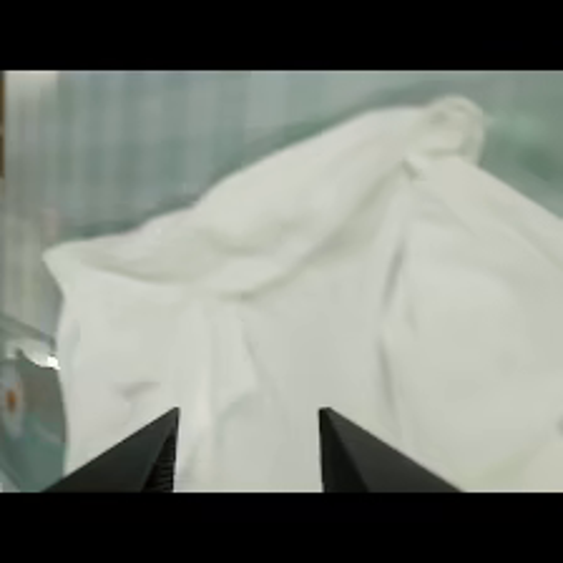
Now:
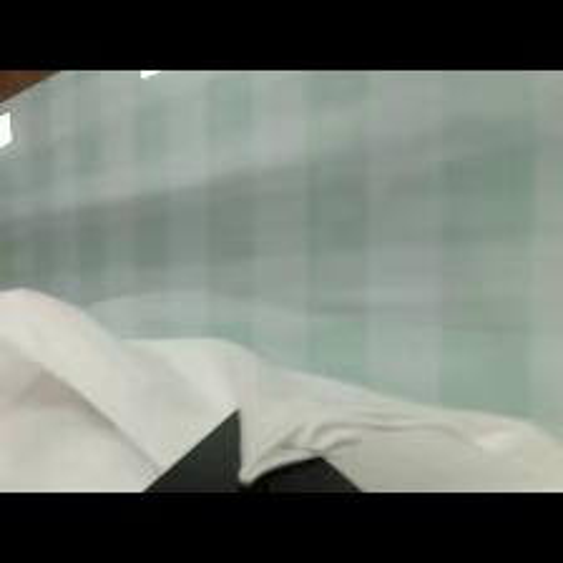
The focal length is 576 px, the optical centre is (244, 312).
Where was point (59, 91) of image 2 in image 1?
out of view
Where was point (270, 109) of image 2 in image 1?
out of view
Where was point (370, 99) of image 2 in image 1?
out of view
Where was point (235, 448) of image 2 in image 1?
on the gripper
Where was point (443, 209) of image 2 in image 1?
out of view
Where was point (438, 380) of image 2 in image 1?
out of view
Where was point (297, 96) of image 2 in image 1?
out of view
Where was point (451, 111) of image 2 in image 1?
out of view
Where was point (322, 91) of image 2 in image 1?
out of view
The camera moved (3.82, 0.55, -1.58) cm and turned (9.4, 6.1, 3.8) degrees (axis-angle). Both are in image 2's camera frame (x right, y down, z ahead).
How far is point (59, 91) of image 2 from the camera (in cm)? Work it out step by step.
Match in image 1: out of view, so can't triangulate
Depth ~ 47.3 cm
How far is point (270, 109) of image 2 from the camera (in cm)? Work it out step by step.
Match in image 1: out of view, so can't triangulate
Depth ~ 32.7 cm
